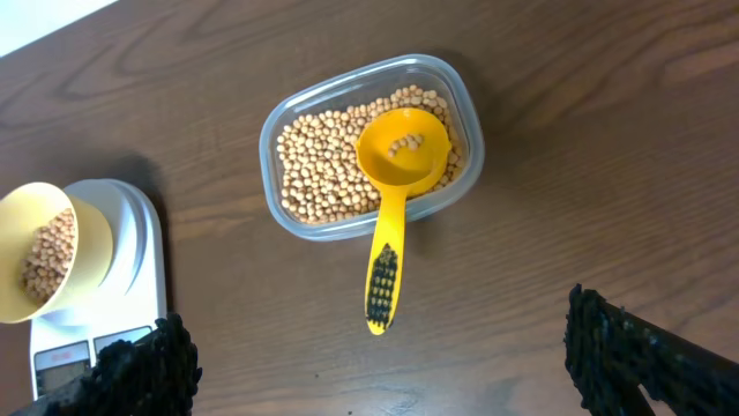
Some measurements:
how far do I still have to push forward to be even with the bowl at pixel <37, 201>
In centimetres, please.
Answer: 23.9 cm from the fingertips.
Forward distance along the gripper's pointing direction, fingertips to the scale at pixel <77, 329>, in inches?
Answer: About 7.9 in along the axis.
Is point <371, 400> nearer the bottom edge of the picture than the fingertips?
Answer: Yes.
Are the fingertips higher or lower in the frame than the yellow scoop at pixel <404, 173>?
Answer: In the frame, the fingertips appear lower than the yellow scoop at pixel <404, 173>.
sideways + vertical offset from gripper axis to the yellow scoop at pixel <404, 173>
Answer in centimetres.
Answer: It's 2.7 cm right and 2.2 cm down in the gripper's frame.
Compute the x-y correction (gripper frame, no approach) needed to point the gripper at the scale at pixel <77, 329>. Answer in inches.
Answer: Aligning the claw with the scale at pixel <77, 329> in the tool frame takes 10.9 in left and 7.2 in down.
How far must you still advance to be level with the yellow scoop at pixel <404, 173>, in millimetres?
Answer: Close to 189 mm.
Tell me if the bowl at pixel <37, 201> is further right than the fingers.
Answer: no
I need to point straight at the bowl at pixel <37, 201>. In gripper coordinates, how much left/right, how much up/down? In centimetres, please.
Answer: The sideways and vertical offset from the gripper's axis to the bowl at pixel <37, 201> is 30.4 cm left and 6.7 cm down.
